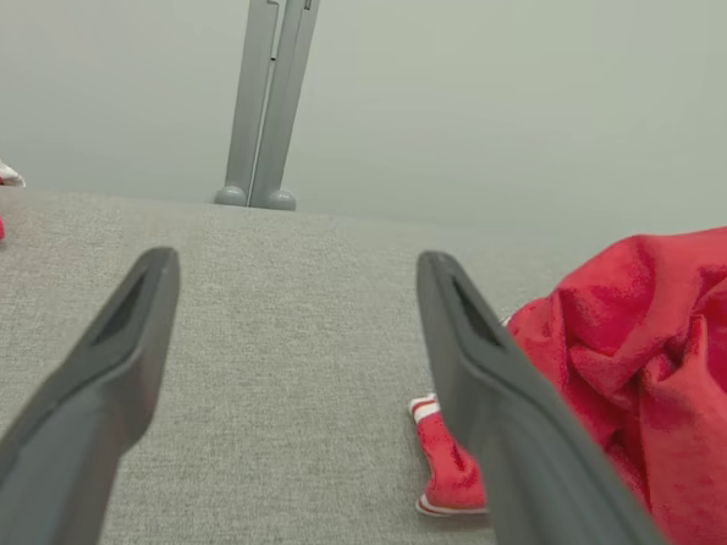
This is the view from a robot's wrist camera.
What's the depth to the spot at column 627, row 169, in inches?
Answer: 34.2
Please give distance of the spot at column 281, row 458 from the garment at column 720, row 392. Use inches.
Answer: 6.2
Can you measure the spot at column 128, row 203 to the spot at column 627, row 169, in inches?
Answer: 28.1
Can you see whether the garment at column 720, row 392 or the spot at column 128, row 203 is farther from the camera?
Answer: spot at column 128, row 203
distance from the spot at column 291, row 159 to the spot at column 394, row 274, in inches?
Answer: 15.4
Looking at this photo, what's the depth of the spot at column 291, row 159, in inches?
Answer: 29.1
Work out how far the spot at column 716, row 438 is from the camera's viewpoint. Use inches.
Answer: 8.1
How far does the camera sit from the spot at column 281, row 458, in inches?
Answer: 9.6
